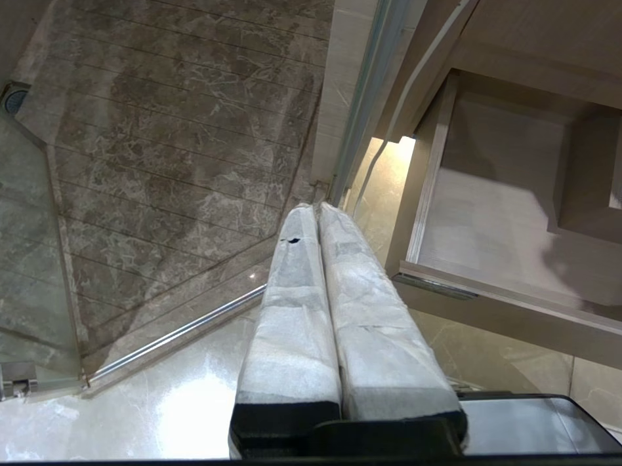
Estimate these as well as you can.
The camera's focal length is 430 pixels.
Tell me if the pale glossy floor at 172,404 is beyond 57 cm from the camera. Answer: yes
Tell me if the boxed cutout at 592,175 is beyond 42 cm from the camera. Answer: yes
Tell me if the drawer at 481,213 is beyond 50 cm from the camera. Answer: yes
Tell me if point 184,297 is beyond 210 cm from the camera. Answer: no
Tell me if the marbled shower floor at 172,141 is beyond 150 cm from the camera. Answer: no
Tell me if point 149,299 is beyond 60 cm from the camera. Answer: yes
